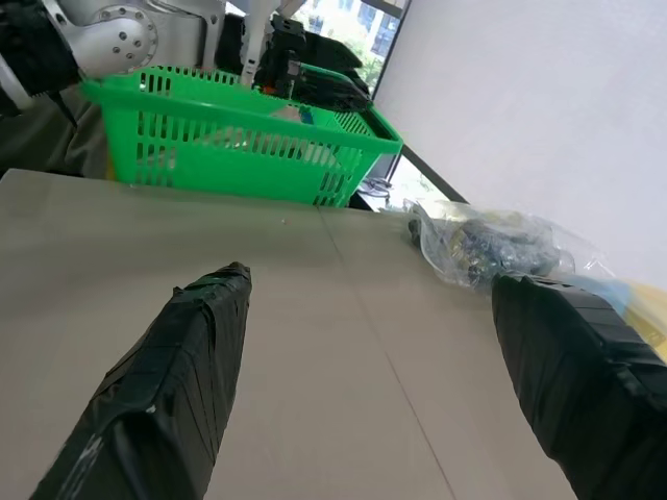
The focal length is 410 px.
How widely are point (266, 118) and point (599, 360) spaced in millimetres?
477

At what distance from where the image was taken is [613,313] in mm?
71

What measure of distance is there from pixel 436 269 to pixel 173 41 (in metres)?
0.41

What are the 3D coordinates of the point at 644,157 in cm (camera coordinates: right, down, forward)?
(47.2, -13.7, 60.6)

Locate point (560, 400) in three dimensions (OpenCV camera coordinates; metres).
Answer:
(0.041, 0.026, 0.071)

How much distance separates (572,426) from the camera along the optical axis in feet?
0.23

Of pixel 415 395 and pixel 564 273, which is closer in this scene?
pixel 415 395

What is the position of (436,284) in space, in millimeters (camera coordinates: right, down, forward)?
(143, 47, 543)

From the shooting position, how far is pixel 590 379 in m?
0.06

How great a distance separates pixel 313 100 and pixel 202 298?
0.34 m

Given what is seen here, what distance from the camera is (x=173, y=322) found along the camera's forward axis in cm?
6.7

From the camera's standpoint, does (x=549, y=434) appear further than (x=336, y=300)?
No

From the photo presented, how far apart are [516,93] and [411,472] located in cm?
79.3

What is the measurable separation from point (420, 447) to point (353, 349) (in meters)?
0.11

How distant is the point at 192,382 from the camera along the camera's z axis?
6.2 cm

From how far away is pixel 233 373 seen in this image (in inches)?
3.41

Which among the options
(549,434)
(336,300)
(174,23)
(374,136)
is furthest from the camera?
(374,136)

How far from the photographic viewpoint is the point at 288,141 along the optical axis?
535 mm

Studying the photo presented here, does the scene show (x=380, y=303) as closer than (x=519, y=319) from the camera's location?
No

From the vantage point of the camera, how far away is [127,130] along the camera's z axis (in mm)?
455

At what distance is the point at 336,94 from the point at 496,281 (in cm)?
32.1

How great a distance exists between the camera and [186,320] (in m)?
0.07

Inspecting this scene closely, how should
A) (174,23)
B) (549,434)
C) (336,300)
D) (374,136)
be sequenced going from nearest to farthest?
1. (549,434)
2. (174,23)
3. (336,300)
4. (374,136)
